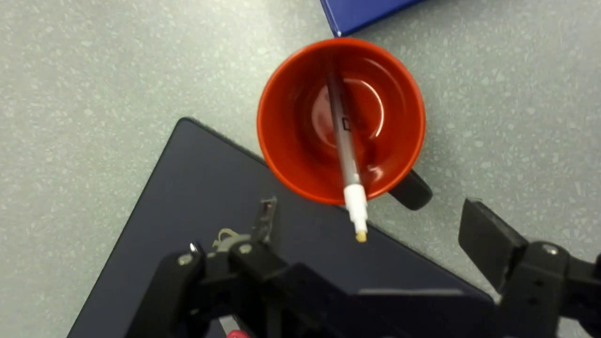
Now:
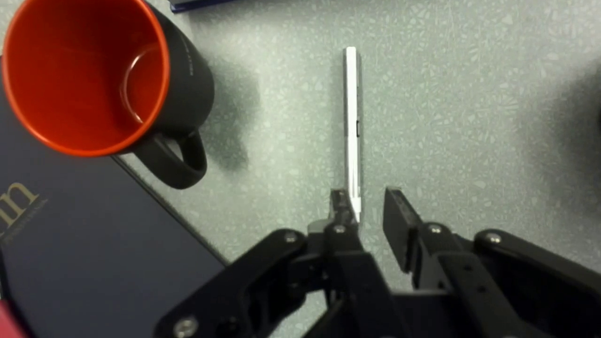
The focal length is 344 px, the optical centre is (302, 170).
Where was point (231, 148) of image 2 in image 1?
hidden
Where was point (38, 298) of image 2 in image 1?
hidden
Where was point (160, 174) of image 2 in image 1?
[407, 202]
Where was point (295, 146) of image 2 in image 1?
[483, 140]
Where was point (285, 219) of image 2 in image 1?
hidden
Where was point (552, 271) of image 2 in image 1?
on the gripper
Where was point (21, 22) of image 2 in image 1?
[268, 97]
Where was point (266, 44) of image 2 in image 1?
[437, 49]
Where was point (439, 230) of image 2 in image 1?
on the gripper
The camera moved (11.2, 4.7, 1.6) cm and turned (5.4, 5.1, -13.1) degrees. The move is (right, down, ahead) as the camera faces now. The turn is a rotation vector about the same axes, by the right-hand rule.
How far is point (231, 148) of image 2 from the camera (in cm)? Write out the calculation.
Match in image 1: hidden, so can't triangulate
Depth ≈ 25.0 cm
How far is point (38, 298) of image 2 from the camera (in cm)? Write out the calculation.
Match in image 1: hidden, so can't triangulate
Depth ≈ 25.8 cm
